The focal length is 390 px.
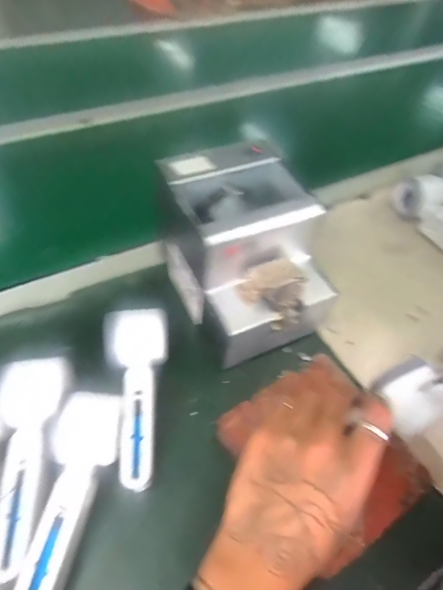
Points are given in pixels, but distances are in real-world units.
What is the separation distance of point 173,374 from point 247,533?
17.7 cm

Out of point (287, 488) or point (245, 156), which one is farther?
point (245, 156)

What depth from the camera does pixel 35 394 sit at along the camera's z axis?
1.151ft

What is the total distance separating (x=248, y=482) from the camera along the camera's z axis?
0.898ft

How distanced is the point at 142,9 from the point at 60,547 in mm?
1441

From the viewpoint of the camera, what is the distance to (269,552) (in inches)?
9.71

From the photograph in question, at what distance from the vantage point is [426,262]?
1.777 feet

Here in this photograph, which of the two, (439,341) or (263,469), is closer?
(263,469)

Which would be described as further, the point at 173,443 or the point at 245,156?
the point at 245,156

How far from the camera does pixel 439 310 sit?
1.629 ft

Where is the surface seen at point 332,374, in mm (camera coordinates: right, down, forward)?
(108, 78, 382)

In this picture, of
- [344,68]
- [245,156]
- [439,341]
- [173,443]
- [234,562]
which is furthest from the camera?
[344,68]

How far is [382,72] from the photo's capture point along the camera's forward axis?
106.5 cm

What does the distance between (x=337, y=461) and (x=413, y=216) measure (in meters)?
0.441

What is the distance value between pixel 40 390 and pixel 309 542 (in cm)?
25.2

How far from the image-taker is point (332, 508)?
25.1cm

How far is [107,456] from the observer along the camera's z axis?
33.4cm

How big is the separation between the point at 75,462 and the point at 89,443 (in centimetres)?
1.8

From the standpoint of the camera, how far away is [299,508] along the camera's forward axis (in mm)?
251

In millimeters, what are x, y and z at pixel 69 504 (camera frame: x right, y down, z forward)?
(-118, 163, 308)

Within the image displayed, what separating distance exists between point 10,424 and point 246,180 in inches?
12.40

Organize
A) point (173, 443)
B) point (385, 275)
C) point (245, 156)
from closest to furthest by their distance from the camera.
point (173, 443), point (245, 156), point (385, 275)

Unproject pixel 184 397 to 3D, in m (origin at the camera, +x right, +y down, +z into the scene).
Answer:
(-0.037, 0.103, 0.395)
